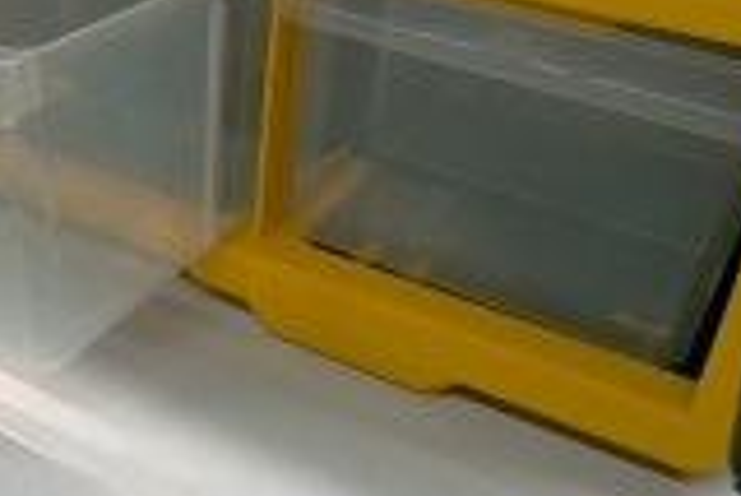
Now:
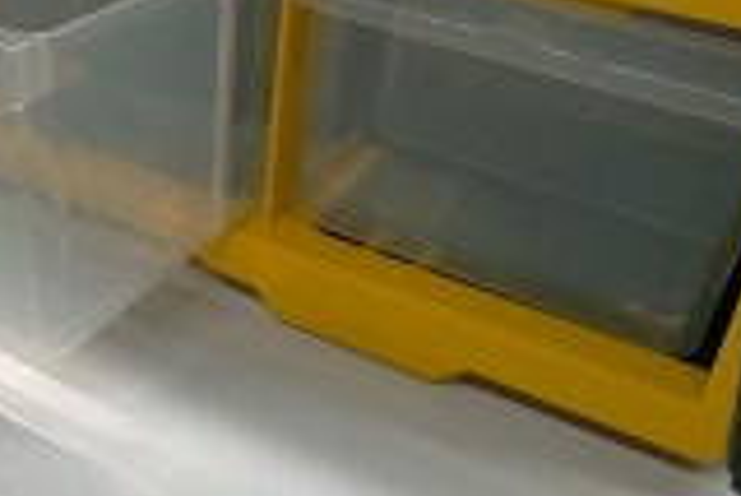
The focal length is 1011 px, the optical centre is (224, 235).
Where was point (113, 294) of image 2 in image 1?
[104, 307]
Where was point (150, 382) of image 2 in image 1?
[142, 395]
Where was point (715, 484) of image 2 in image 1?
[707, 492]
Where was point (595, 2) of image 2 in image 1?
[580, 16]
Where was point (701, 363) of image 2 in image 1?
[688, 373]
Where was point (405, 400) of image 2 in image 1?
[396, 412]
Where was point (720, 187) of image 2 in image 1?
[705, 198]
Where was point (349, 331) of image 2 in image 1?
[340, 343]
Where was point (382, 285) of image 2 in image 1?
[372, 297]
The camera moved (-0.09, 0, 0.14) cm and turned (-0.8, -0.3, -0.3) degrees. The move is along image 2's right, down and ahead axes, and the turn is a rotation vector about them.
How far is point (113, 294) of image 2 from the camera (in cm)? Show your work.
Match in image 1: (104, 307)
Lens distortion: small
Without the rotation = (104, 307) rotated by (0.8, 0.3, 0.3) degrees = (109, 292)
Shift in x = 109 − 113 = -4 px, too small to triangulate
Depth ≈ 24.4 cm
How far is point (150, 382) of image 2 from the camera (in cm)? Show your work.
Match in image 1: (142, 395)
Lens distortion: small
Without the rotation = (142, 395) rotated by (0.8, 0.3, 0.3) degrees = (147, 380)
Shift in x = 147 − 150 = -3 px, too small to triangulate
Depth ≈ 26.3 cm
